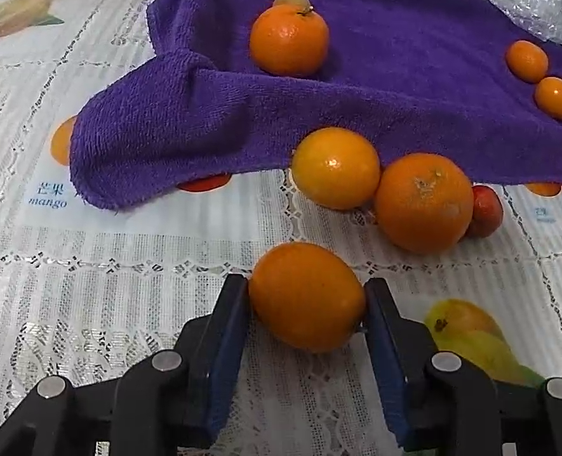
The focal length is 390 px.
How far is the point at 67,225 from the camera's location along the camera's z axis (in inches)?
5.14

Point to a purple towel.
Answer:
(375,80)

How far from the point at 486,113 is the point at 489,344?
10.6 centimetres

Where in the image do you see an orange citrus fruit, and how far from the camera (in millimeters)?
(307, 297), 105 millimeters

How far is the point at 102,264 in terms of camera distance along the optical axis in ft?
0.413

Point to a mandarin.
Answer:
[289, 40]

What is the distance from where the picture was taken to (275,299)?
0.107m

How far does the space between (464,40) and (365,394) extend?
1.029 feet

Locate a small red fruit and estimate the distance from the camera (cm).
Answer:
[486,211], 15.0 cm

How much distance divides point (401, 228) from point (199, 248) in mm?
74

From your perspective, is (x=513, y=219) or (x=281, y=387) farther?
(x=513, y=219)

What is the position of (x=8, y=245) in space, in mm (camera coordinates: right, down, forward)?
(-102, 9, 120)

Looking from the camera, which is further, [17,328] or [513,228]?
[513,228]

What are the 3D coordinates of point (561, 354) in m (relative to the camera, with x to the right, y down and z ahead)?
(0.123, 0.061, 0.135)

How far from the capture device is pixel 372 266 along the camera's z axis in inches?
5.80

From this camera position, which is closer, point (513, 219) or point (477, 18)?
point (513, 219)

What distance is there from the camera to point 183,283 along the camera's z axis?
0.422 feet

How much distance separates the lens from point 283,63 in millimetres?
181

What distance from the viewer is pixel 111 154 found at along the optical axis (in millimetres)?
130

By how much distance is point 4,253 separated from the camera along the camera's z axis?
0.388 ft

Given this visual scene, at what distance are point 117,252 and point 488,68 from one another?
0.953ft
